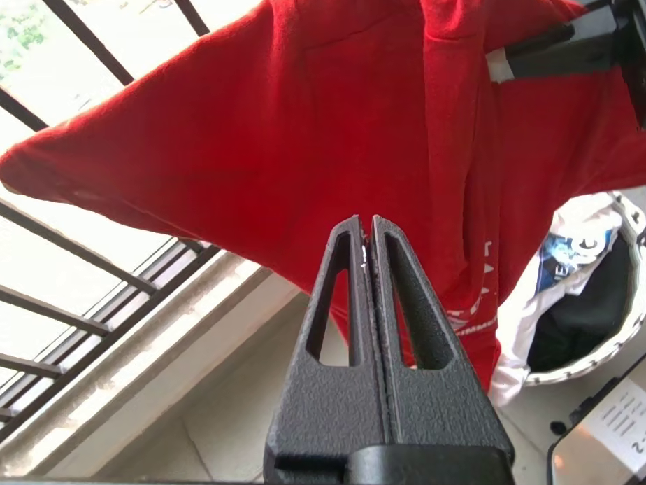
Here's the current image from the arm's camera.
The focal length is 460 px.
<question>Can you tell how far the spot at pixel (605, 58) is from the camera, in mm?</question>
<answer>Depth: 257 millimetres.</answer>
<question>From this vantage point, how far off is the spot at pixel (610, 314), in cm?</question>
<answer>That's 72.3 centimetres.</answer>
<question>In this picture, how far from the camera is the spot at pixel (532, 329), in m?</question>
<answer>Its depth is about 0.727 metres.</answer>
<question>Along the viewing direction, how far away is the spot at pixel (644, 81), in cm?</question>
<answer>Its depth is about 23.7 centimetres.</answer>
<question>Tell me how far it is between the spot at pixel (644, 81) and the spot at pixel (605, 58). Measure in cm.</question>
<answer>The distance is about 3.0 centimetres.</answer>
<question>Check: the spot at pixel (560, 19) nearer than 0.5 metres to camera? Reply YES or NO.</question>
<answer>YES</answer>
